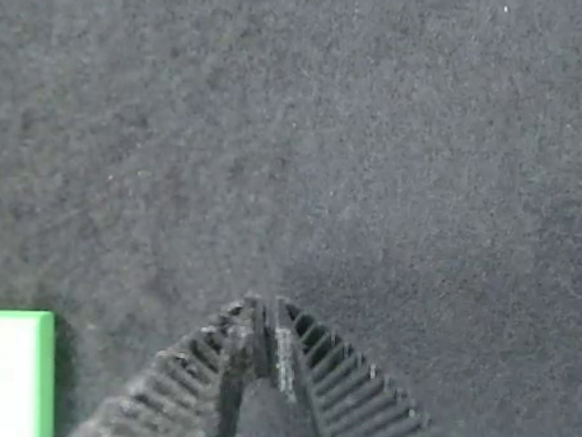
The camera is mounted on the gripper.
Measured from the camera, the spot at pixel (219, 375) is 9.9 cm away.
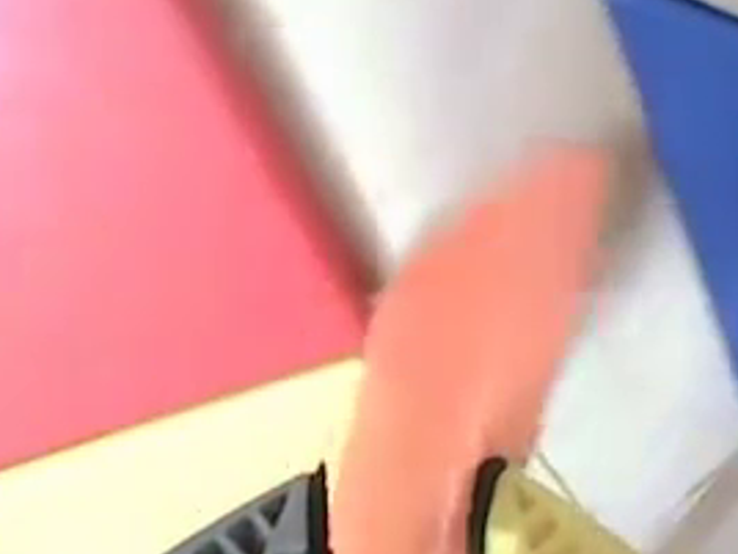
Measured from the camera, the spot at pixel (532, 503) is 11.5 cm away.
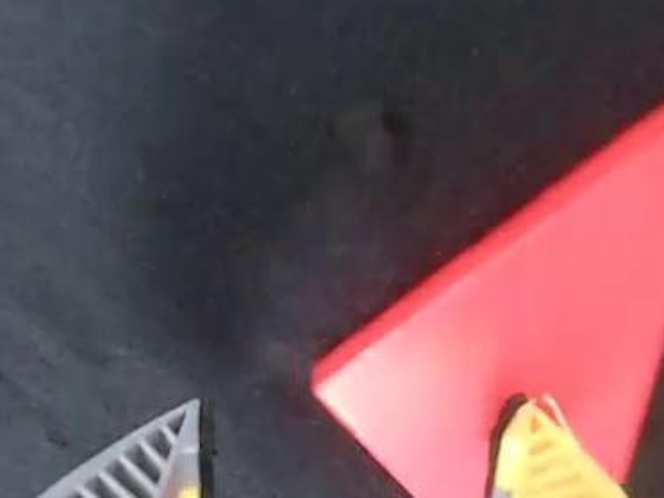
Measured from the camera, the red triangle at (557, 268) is 12.3 cm away.
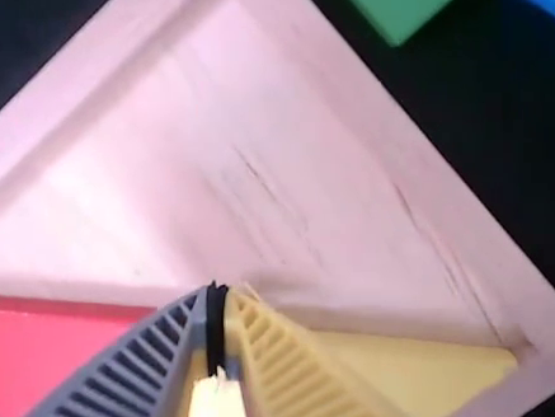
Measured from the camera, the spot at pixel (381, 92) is 12.6 cm away.
